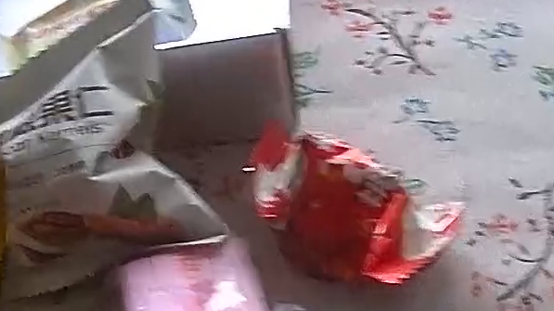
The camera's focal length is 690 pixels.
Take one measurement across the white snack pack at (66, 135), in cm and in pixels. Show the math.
Real size ≈ 6.7 cm
Edges: (39, 53), (110, 264)
Size in pixels = √((110 − 39)² + (264 − 53)²) = 223 px
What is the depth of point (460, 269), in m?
0.196
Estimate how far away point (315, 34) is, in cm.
26.8
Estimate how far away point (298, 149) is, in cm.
19.0
